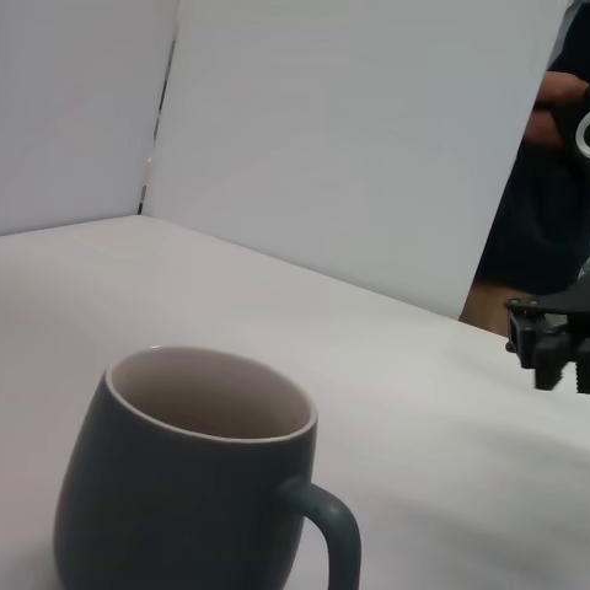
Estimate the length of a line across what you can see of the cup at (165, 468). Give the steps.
Physical size: about 8.5 cm
Opposite edges: (68, 468), (311, 468)
Size in the image = 311 - 68 = 243 px
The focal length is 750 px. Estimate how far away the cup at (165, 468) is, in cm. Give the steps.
Depth = focal length * physical size / size in the image = 750 * 8.5 / 243 = 26.2 cm
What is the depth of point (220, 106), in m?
0.856
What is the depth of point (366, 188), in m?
0.828
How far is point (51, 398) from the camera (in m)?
0.424
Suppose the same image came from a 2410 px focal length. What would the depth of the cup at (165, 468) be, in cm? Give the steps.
Depth = focal length * physical size / size in the image = 2410 * 8.5 / 243 = 84.3 cm
